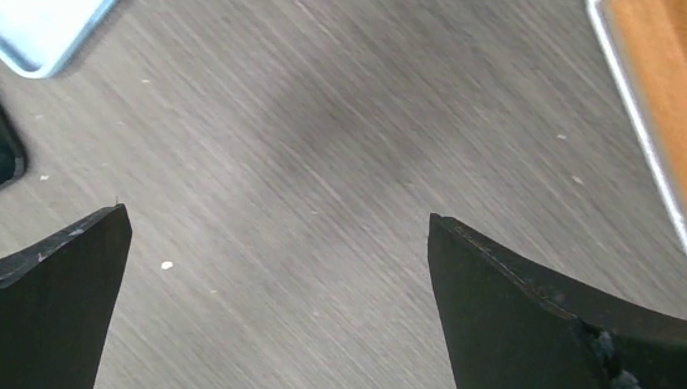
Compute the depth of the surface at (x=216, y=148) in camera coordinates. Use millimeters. Looks like 265 millimeters.
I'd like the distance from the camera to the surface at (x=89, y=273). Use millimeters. Estimated at 118 millimeters.
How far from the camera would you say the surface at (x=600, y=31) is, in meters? Roughly 0.24 meters.
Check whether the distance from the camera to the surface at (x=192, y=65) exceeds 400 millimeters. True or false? False
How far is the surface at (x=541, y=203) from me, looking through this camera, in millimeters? Roughly 265 millimeters.
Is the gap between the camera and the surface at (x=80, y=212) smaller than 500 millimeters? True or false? True
